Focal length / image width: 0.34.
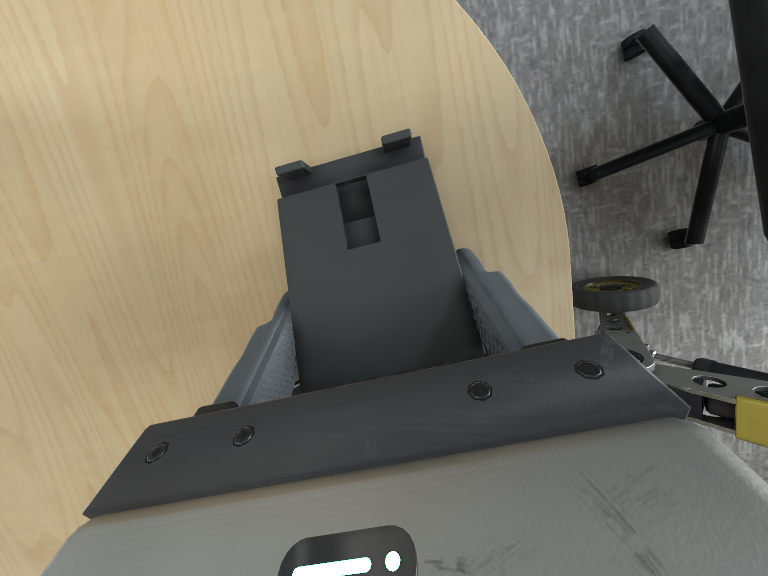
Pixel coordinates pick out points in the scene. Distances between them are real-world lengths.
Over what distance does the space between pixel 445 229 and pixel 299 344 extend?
0.268 feet

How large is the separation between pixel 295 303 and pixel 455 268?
2.86 inches

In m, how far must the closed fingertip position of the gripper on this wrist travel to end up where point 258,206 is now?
0.11

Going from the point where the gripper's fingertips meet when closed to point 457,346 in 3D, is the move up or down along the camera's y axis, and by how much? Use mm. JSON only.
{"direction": "down", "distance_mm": 25}

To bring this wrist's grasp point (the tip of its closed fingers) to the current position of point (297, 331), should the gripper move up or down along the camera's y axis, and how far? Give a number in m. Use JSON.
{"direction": "down", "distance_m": 0.020}

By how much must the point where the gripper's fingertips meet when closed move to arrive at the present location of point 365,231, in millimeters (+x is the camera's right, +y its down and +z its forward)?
(-6, -26, -15)

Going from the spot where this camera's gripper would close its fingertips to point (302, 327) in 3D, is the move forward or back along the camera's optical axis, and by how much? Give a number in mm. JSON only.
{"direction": "back", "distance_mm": 25}

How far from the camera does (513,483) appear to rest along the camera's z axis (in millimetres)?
42

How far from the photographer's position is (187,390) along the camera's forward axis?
0.761ft

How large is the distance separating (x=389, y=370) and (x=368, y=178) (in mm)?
90

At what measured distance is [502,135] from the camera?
18.6cm

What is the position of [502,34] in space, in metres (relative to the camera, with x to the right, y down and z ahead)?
(0.337, -0.721, 0.821)

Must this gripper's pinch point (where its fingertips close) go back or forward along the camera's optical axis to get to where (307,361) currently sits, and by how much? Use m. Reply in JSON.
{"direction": "back", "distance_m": 0.029}

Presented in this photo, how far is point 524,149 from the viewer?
0.19 metres

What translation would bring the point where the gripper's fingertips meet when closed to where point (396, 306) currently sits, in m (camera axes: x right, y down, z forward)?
(0.008, 0.009, -0.029)

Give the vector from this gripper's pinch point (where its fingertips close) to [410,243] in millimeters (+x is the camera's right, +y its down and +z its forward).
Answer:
(15, -19, -24)

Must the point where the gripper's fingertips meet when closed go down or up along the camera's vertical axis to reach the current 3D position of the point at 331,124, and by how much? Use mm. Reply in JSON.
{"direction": "up", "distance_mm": 107}

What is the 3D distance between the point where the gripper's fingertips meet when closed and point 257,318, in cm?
11.6

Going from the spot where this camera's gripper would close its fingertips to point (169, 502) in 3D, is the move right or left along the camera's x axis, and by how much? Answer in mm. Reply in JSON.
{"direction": "left", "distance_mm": 38}

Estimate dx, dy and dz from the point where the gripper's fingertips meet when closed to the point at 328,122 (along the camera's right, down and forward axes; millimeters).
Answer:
(-34, -108, 37)
